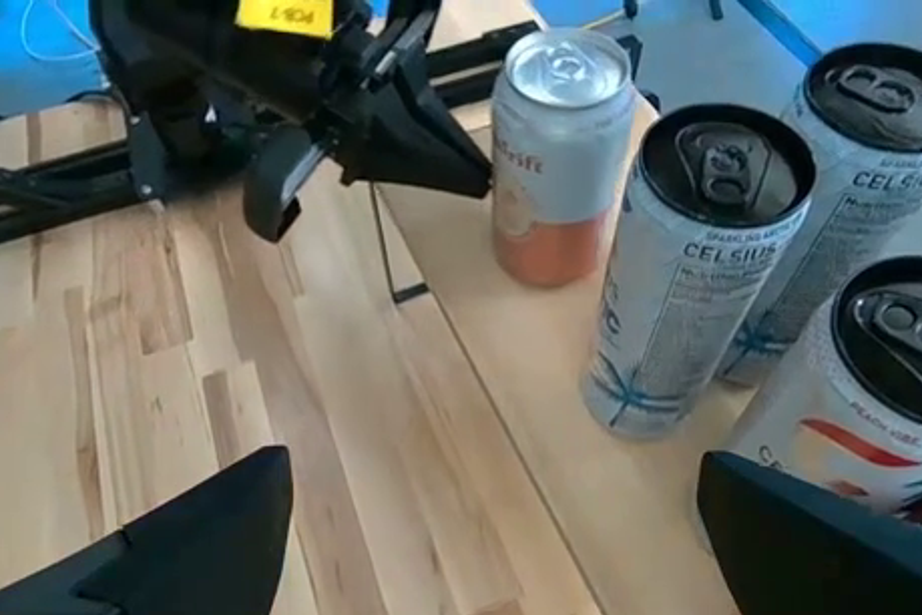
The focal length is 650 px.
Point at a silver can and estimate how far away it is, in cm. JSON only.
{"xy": [722, 173], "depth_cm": 20.3}
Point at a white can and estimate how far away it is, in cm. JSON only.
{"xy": [912, 382], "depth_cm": 16.5}
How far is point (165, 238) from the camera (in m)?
0.612
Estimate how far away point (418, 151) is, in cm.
33.8
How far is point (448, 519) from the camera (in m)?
0.460
